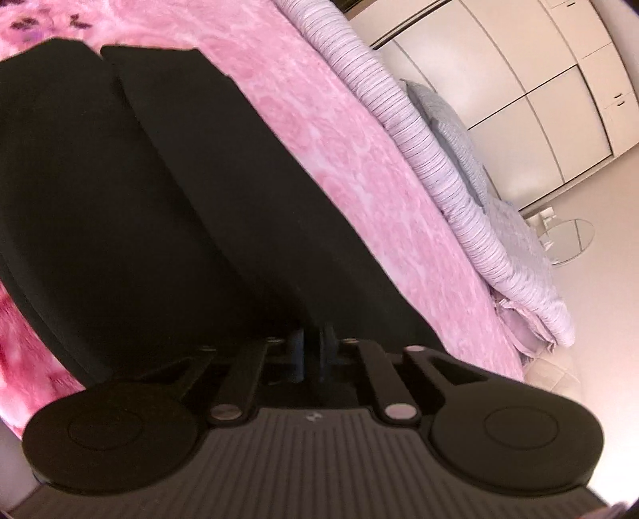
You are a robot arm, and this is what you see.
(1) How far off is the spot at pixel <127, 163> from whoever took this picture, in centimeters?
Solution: Around 13.6 centimetres.
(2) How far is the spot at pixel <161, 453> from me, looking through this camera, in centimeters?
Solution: Around 4.2 centimetres.
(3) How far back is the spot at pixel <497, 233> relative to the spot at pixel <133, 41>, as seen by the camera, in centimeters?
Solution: Around 87.4 centimetres.
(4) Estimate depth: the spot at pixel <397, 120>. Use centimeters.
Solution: Around 70.2 centimetres.
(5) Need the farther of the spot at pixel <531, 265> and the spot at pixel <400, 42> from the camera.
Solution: The spot at pixel <400, 42>.
